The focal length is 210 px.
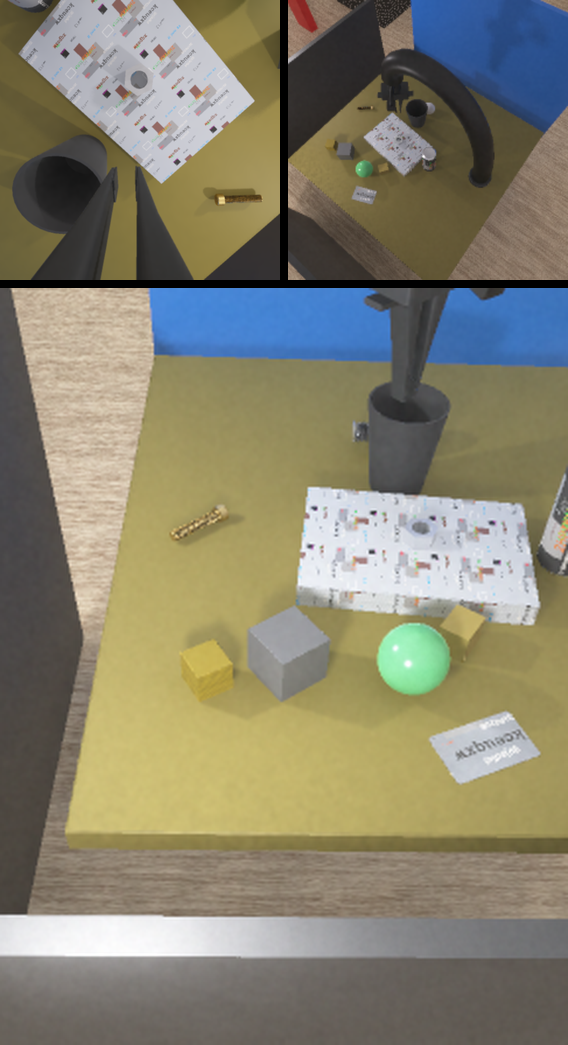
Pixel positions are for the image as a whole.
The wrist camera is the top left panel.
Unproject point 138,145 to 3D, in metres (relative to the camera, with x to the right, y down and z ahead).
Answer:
(-0.003, 0.008, 0.286)

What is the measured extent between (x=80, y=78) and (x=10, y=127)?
0.131 metres

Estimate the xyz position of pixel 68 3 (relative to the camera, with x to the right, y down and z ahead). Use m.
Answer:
(-0.079, -0.150, 0.236)

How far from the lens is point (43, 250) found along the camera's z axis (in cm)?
36.8

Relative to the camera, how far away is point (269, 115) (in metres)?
0.305

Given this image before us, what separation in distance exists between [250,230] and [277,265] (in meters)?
0.221

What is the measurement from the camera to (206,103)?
0.271 m

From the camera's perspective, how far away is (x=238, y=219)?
0.357 m

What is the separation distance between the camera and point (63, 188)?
11.04 inches

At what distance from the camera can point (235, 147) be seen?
0.319 metres

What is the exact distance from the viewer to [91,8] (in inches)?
9.34

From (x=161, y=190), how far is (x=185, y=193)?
4.0cm

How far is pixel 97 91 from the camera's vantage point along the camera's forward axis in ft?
0.867

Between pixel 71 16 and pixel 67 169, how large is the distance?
0.197 meters
